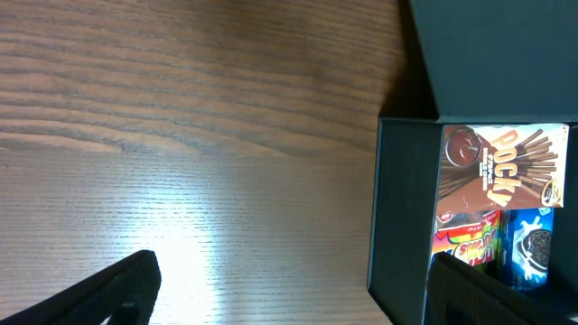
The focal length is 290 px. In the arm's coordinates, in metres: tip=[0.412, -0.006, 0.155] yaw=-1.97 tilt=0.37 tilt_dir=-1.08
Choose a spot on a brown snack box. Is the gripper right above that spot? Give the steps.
Brown snack box: pixel (502, 163)
Where the gripper would land: (244, 170)
Offset right in the image ≈ 0.207 m
Offset up in the image ≈ 0.010 m
Image right, in the arm's axes = (cos(yaw), sin(yaw)) = (cos(-1.97), sin(-1.97)) = (-0.389, -0.921)
Image up, in the arm's axes = (-sin(yaw), cos(yaw)) = (0.921, -0.389)
Move = offset right × image right + offset up × image up = 0.207 × (-0.389, -0.921) + 0.010 × (0.921, -0.389) = (-0.071, -0.195) m
Target = tip + move = (0.412, -0.006) + (-0.071, -0.195) = (0.341, -0.201) m
Length of the move = √((-0.071)² + (-0.195)²) = 0.208 m
Lined up (within 0.02 m)? 0.208 ≥ 0.02, so no
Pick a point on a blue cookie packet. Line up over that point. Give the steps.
Blue cookie packet: pixel (525, 238)
Where the gripper would land: (244, 170)
Offset right in the image ≈ 0.267 m
Offset up in the image ≈ -0.069 m
Image right, in the arm's axes = (cos(yaw), sin(yaw)) = (cos(-1.97), sin(-1.97)) = (-0.389, -0.921)
Image up, in the arm's axes = (-sin(yaw), cos(yaw)) = (0.921, -0.389)
Move = offset right × image right + offset up × image up = 0.267 × (-0.389, -0.921) + (-0.069) × (0.921, -0.389) = (-0.167, -0.219) m
Target = tip + move = (0.412, -0.006) + (-0.167, -0.219) = (0.245, -0.225) m
Length of the move = √((-0.167)² + (-0.219)²) = 0.275 m
Lined up before moving (within 0.02 m)? 0.275 ≥ 0.02, so no
